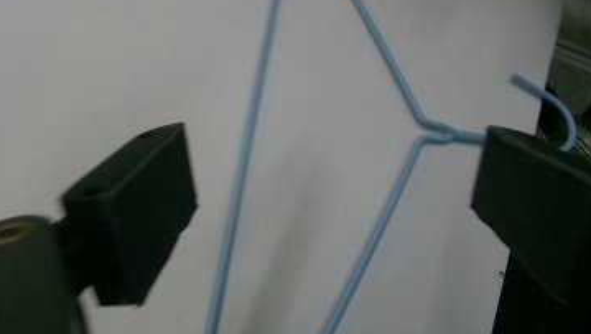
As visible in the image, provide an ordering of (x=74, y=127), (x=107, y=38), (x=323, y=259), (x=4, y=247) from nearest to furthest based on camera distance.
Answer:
1. (x=4, y=247)
2. (x=323, y=259)
3. (x=74, y=127)
4. (x=107, y=38)

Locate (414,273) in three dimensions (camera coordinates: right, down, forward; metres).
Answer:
(0.059, 0.053, 0.173)

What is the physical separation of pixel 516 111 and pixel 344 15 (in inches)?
5.08

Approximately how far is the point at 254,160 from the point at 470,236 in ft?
0.401

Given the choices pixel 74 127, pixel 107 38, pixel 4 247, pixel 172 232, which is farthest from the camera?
pixel 107 38

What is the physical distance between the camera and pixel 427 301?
16.8cm

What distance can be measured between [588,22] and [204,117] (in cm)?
177.5

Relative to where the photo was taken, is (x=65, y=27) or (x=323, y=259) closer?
(x=323, y=259)

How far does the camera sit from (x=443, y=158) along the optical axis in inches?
7.97

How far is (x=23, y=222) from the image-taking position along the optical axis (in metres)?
0.070

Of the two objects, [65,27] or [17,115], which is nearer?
[17,115]

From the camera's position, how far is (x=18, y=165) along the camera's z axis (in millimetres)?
190

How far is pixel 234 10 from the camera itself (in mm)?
244

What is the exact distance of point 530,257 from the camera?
78 mm

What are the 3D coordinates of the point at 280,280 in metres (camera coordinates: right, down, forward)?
(-0.007, 0.054, 0.170)

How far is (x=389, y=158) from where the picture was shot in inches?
7.90

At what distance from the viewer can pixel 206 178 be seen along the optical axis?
0.191 m

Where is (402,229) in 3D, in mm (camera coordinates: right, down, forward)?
(56, 33, 183)

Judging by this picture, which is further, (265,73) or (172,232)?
(265,73)

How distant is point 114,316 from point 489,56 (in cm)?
26.7

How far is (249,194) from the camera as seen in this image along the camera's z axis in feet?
0.617

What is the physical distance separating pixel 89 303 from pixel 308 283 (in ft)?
0.324

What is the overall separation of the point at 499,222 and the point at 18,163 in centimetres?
22.0
